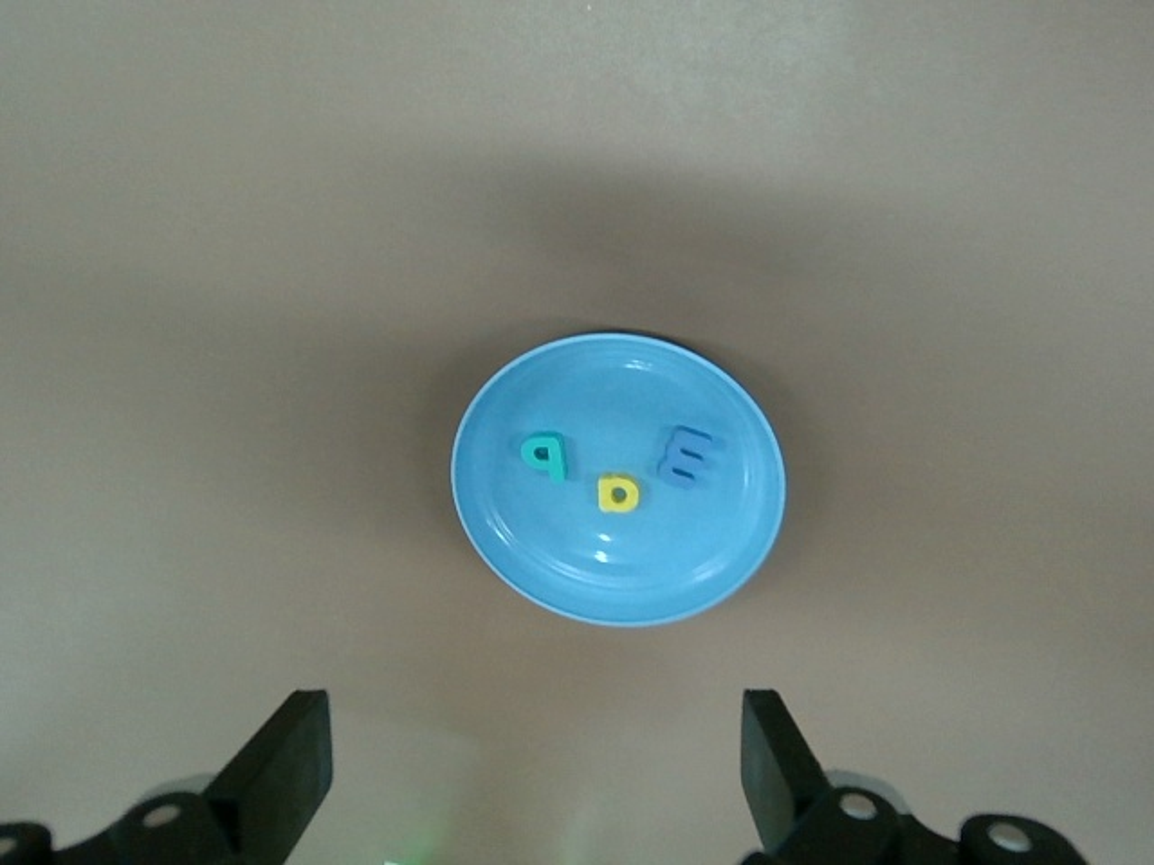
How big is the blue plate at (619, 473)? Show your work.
Physical size ~ 19.4 cm
Opposite edges: (453, 479), (783, 479)
Size in the image = 783 - 453 = 330 px
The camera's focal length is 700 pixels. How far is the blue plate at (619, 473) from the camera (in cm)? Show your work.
Distance from the camera = focal length * physical size / size in the image = 700 * 19.4 / 330 = 41.2 cm
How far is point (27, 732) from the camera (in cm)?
61.0
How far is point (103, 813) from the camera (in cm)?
64.9
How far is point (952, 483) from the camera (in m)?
0.414
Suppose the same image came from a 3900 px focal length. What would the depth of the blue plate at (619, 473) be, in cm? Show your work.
Distance from the camera = focal length * physical size / size in the image = 3900 * 19.4 / 330 = 229.3 cm
